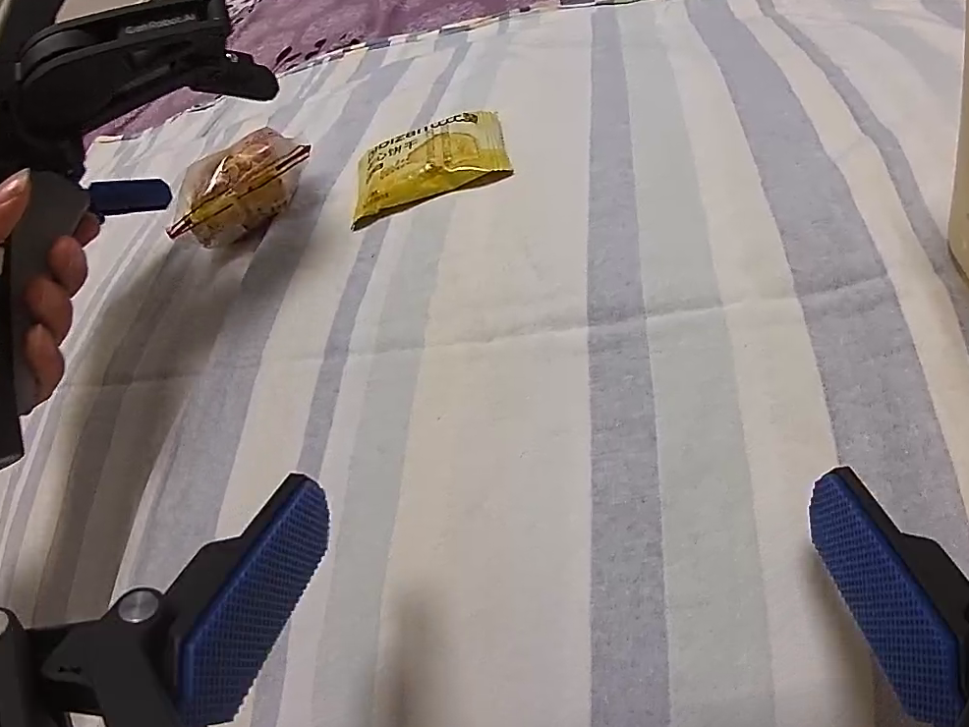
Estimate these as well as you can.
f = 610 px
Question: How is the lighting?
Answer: The scene is evenly lit enough to see clearly, with soft shadows on the cloth.

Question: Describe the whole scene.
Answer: Two wrapped packets, one yellow and one mostly clear with red edges, lie on a striped cloth. A hand holds a dark gripper device at the left, and two blue-padded gripper jaws reach in from the bottom. A purple patterned fabric shows at the top left, and part of a pale object is at the right edge.

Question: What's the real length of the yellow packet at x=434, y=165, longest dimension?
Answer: Approx. 0.071 m.

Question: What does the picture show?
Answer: It shows a gripper's view of two small wrapped packets on a striped cloth, with a hand holding another gripper at the left.

